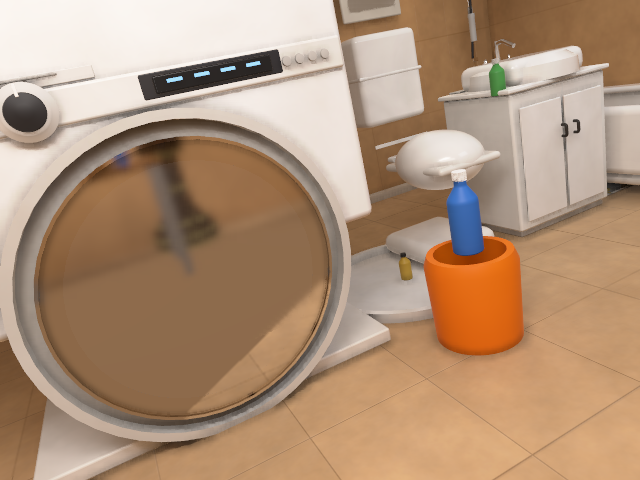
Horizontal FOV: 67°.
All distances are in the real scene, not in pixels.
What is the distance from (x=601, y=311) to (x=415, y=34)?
3020 millimetres

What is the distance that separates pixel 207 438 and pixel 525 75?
88.56 inches

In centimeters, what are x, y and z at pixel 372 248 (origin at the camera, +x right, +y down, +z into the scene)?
(31.4, 5.1, 289.8)

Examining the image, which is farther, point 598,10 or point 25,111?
point 598,10

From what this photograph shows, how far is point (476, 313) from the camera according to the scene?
5.479ft

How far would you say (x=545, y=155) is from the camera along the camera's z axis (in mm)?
2579

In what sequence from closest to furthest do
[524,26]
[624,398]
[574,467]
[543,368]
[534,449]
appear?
[574,467] < [534,449] < [624,398] < [543,368] < [524,26]

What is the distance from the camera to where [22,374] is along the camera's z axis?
7.817ft

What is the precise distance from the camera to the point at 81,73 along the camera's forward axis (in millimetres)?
1299

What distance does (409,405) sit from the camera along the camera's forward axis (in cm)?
155.4

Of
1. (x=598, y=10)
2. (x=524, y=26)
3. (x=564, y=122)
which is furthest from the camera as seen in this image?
(x=524, y=26)

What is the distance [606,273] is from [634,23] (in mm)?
2189

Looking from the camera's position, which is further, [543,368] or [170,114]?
[543,368]

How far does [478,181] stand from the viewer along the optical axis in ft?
9.241

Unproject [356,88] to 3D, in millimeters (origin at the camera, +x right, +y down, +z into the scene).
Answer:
(199, -826, 2640)

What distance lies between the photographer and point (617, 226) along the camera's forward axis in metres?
2.548

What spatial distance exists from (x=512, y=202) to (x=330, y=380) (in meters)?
1.501

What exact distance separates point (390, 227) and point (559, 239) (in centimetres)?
112.3

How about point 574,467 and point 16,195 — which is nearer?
point 574,467

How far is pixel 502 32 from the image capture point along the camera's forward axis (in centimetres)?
426.9

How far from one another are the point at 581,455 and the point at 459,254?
728mm

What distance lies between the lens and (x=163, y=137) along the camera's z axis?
142.1cm

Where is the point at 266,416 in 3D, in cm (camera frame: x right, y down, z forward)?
(-18.3, 60.4, 165.7)
